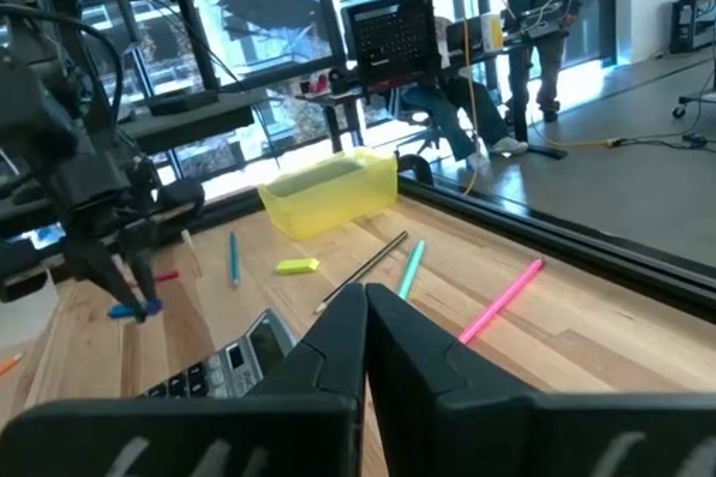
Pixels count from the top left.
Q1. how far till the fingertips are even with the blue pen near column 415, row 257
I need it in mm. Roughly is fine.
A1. 353 mm ahead.

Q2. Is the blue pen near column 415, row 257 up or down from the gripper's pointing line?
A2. In the tool frame, pointing straight at the blue pen near column 415, row 257 requires the gripper to move down.

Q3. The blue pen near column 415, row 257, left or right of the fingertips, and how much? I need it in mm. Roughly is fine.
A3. Roughly 86 mm to the right for the blue pen near column 415, row 257.

